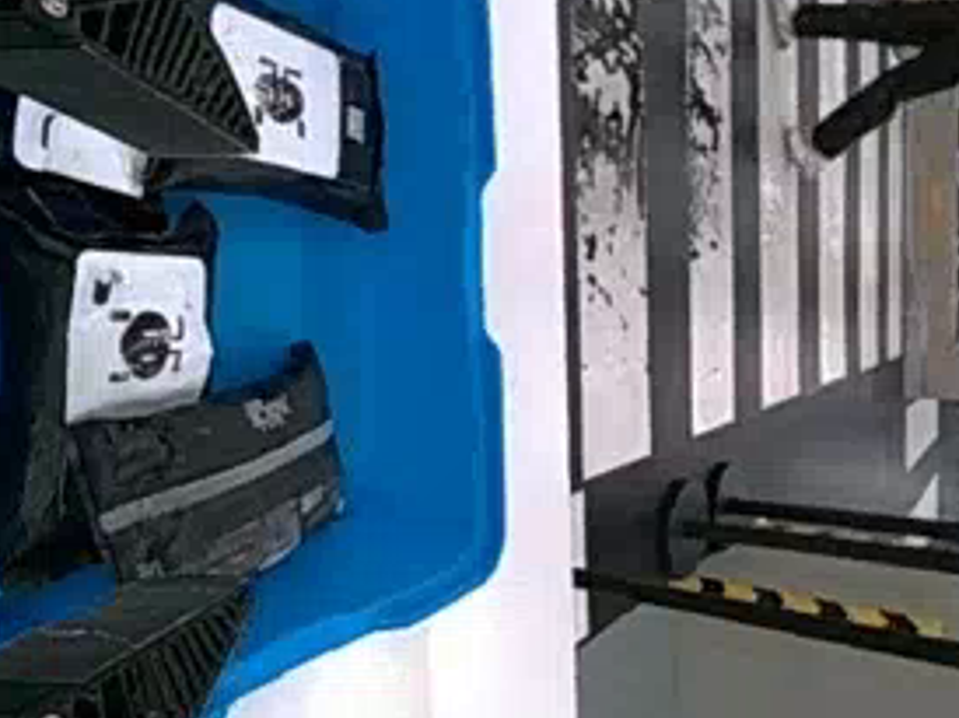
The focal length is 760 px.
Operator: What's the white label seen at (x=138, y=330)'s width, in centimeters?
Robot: 4.8 cm
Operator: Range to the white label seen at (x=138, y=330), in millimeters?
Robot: 264 mm
